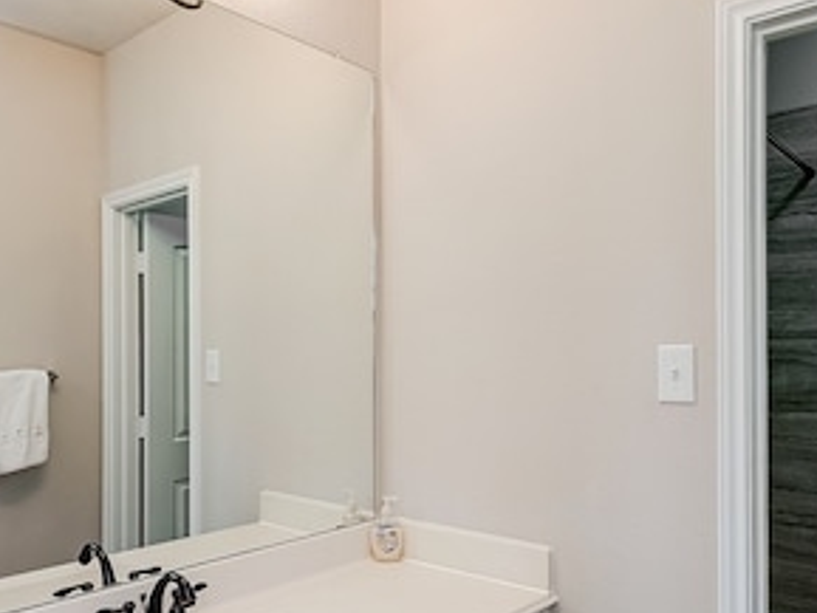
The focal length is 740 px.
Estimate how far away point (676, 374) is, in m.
1.542
